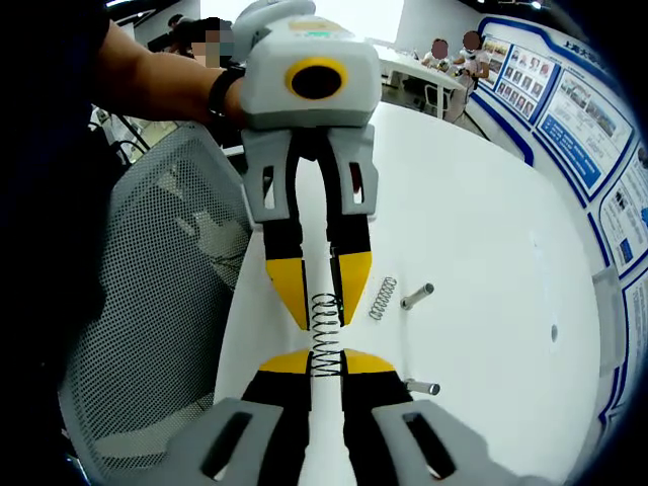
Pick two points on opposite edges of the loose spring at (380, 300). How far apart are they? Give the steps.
True span ≈ 5.4 cm
Endpoints: (373, 318), (392, 277)
Apparent span = √((392 − 373)² + (318 − 277)²) = 45 px
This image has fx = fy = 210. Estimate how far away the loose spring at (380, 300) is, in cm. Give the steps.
Depth = focal length × true span ÷ apparent span = 210 × 5.4 ÷ 45 = 25.2 cm
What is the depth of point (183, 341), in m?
0.185
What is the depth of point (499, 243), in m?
0.309
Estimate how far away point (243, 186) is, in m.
0.115
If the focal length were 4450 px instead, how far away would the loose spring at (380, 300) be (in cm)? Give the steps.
Depth = focal length × true span ÷ apparent span = 4450 × 5.4 ÷ 45 = 534.0 cm
